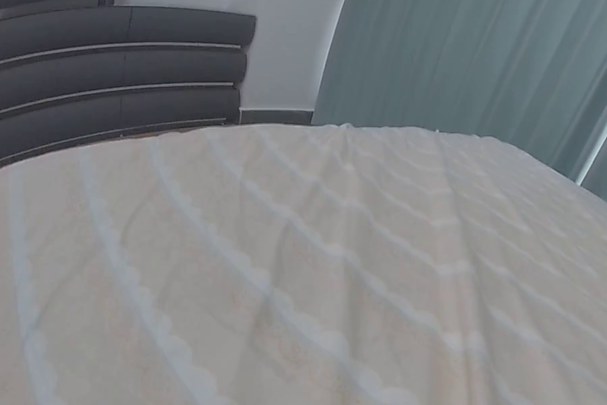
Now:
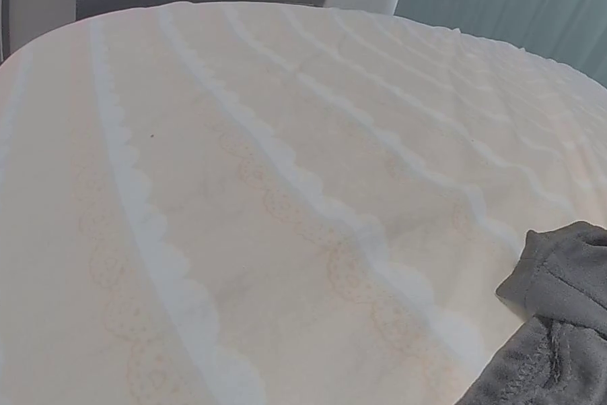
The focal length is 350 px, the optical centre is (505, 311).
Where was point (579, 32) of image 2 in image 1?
[510, 94]
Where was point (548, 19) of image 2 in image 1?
[477, 83]
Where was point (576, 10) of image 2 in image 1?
[505, 71]
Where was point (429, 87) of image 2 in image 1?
[226, 291]
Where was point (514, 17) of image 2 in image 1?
[441, 84]
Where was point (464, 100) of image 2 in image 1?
[279, 305]
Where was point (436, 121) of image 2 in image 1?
out of view
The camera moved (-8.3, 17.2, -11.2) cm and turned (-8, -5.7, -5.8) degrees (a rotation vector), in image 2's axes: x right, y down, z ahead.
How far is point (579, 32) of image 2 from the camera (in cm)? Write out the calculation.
In image 1: (510, 94)
Lens distortion: too large to triangulate
Depth by eye: about 125.7 cm
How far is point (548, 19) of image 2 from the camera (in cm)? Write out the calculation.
In image 1: (477, 83)
Lens distortion: too large to triangulate
Depth by eye: about 128.2 cm
